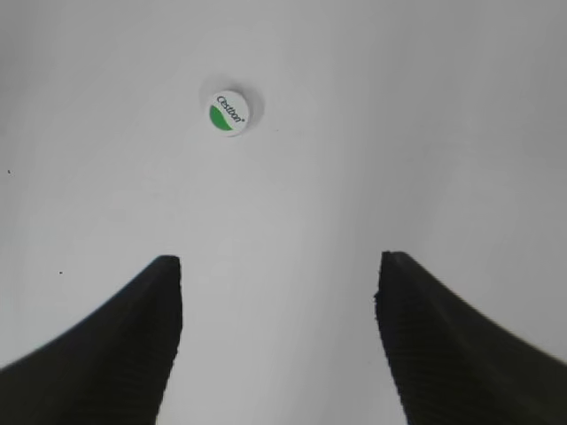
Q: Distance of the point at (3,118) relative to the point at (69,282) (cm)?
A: 12.3 centimeters
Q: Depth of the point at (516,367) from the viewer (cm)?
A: 6.9 centimeters
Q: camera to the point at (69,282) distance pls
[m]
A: 0.317 meters
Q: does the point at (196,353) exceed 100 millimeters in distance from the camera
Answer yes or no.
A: yes
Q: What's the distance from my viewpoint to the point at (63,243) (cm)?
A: 31.2 centimeters
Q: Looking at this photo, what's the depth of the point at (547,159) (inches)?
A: 11.3 inches
